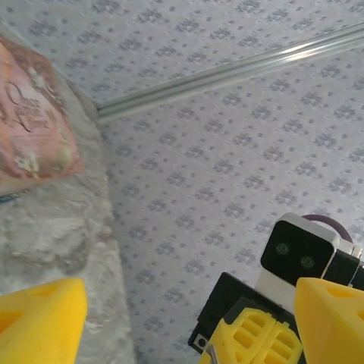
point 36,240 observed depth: 451 millimeters.
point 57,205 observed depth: 527 millimeters.
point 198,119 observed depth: 815 millimeters.
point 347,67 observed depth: 754 millimeters.
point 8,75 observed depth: 348 millimeters.
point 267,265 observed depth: 215 millimeters.
